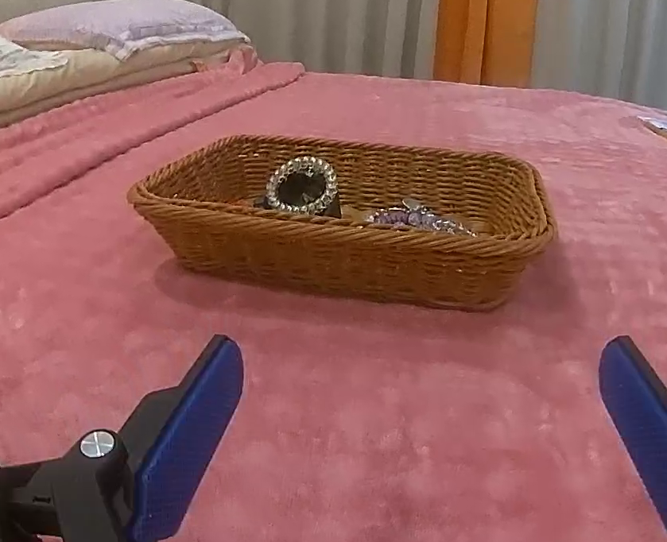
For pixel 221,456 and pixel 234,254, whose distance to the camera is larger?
Pixel 234,254.
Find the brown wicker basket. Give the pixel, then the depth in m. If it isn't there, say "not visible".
348,257, 0.296 metres
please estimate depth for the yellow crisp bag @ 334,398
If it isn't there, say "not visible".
not visible
